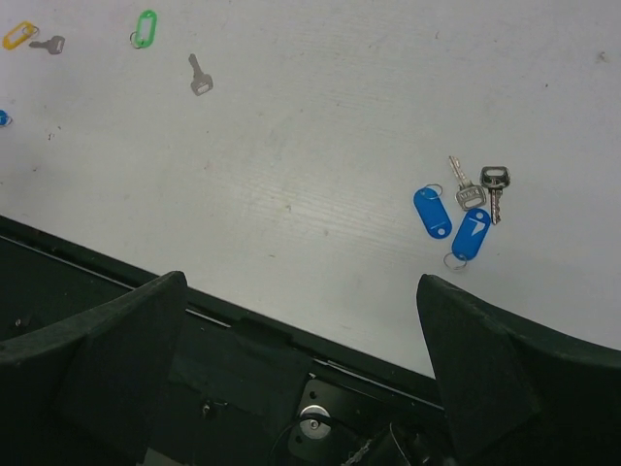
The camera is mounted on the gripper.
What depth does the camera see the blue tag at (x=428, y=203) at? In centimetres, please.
Approximately 34.6 centimetres.
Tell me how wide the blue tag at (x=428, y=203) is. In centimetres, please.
Roughly 2.2 centimetres.
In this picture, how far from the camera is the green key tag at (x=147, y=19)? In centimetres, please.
Around 44.4 centimetres.
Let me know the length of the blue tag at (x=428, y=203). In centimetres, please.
It's about 4.8 centimetres long.
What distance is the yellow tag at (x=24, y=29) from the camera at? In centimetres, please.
About 48.3 centimetres.
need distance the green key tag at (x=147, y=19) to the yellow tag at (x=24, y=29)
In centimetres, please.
It's about 17.8 centimetres.
